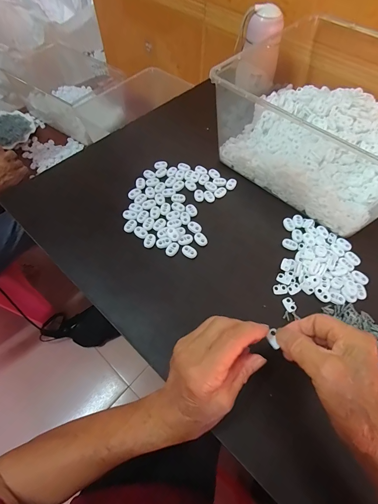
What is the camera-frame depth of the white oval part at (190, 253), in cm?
37.9
